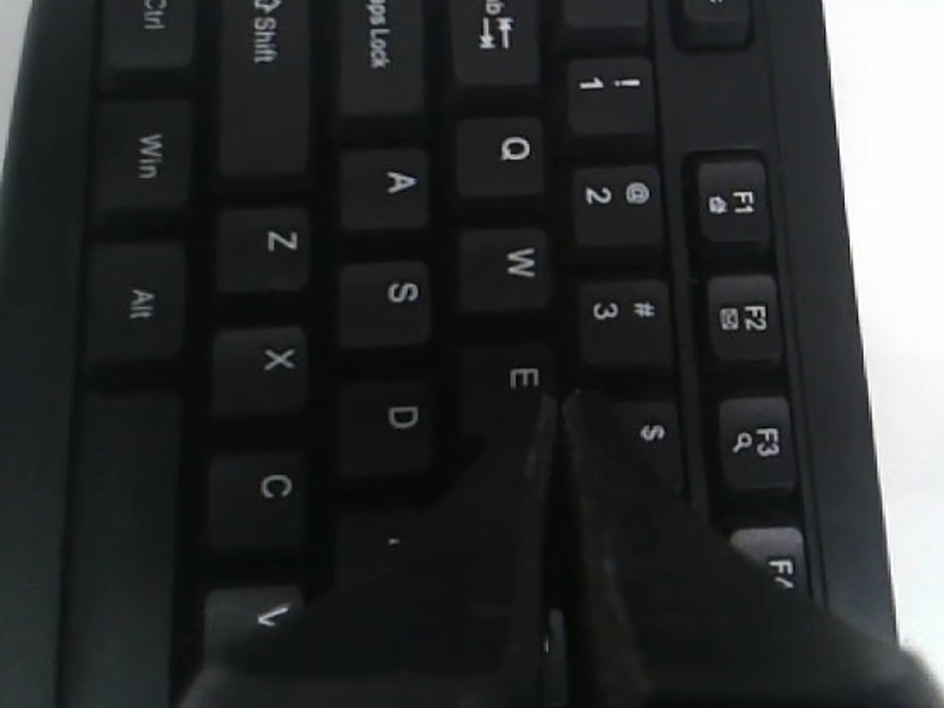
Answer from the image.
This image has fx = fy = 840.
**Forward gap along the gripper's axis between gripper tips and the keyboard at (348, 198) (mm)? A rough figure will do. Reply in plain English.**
It's 32 mm.

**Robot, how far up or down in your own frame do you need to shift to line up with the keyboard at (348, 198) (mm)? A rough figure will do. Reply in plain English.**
Approximately 36 mm up.

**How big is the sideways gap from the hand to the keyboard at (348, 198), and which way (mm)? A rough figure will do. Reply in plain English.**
My estimate is 33 mm to the left.

